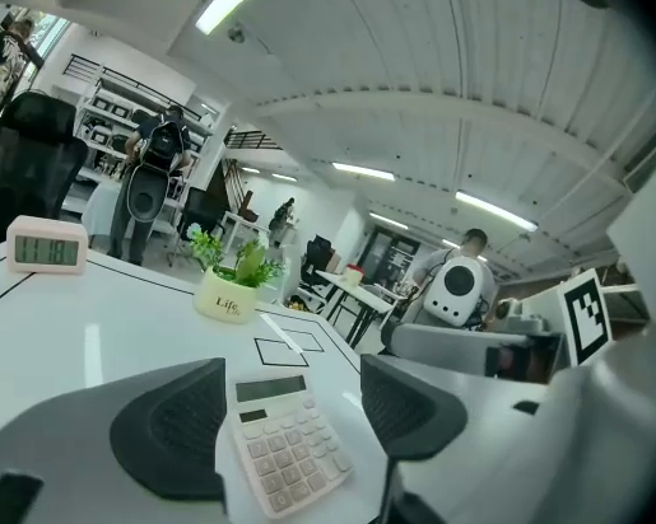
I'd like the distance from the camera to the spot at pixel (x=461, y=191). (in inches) 98.3
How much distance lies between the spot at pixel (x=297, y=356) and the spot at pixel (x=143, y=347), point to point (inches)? 10.2
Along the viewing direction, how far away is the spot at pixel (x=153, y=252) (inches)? 71.2
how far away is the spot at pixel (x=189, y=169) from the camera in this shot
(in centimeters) 251.0
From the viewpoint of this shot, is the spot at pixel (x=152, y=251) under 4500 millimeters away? yes
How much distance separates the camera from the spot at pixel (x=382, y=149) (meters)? 3.073
